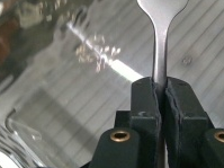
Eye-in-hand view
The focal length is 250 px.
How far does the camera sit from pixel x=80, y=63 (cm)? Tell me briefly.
In this image, the depth of pixel x=80, y=63 is roughly 20.0 centimeters.
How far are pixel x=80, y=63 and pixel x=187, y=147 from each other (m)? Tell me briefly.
Between pixel x=80, y=63 and pixel x=187, y=147, the distance is 0.142 meters.
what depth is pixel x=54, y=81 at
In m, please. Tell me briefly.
Measured from the camera, pixel x=54, y=81 is 0.198 meters away.
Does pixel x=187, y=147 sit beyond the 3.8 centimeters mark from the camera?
Yep
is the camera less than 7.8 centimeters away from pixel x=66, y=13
Nope
